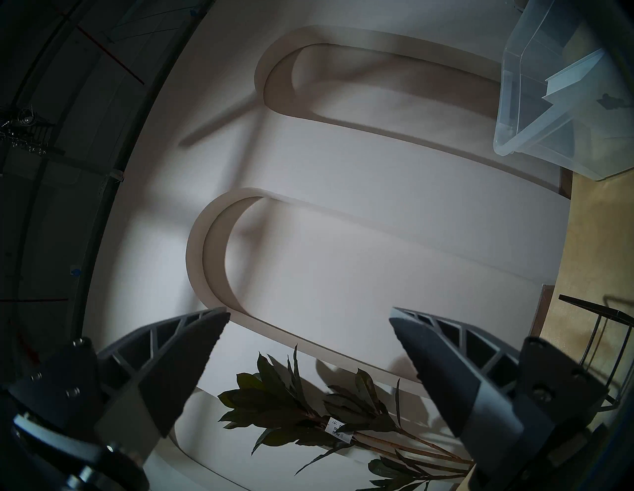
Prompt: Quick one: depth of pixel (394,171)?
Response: 130.2 cm

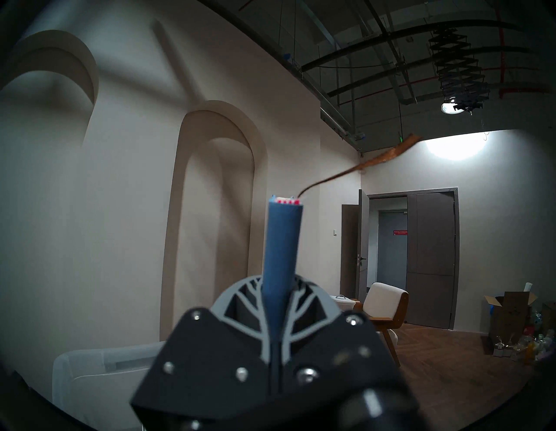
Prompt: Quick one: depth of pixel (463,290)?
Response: 262.0 cm

